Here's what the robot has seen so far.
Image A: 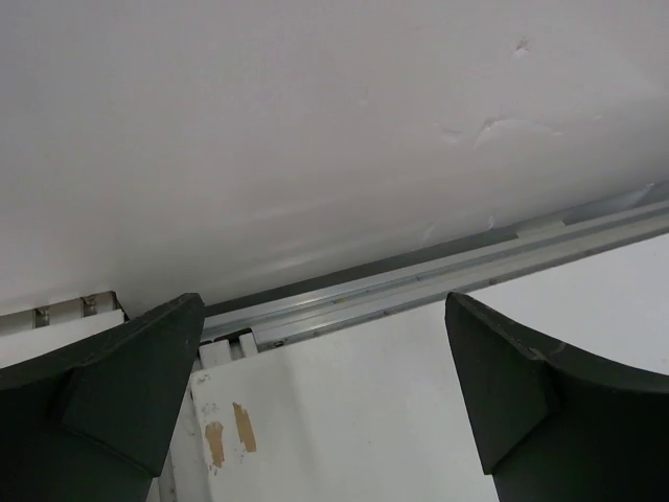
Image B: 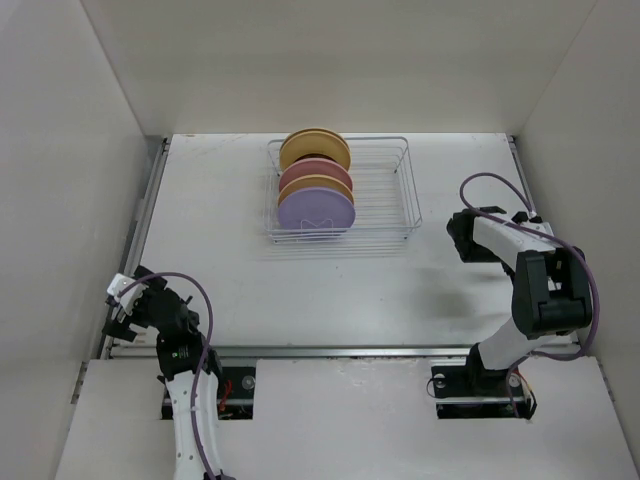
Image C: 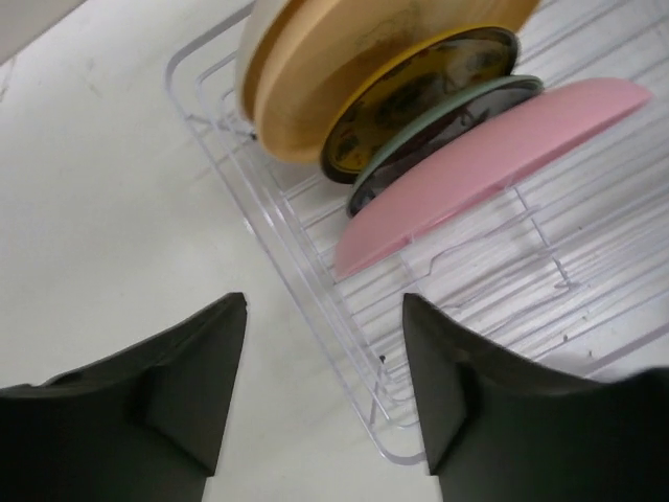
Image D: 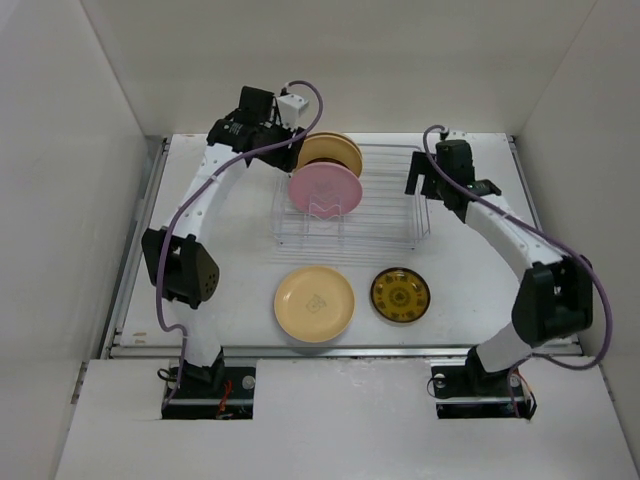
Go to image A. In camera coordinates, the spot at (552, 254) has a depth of 39 cm.
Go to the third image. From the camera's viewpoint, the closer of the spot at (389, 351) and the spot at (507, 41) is the spot at (507, 41).
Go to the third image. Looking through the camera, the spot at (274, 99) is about 22 cm away.
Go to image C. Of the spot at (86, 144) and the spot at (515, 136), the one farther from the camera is the spot at (86, 144).
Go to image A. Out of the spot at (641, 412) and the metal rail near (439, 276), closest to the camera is the spot at (641, 412).
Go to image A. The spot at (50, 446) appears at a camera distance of 7 cm.
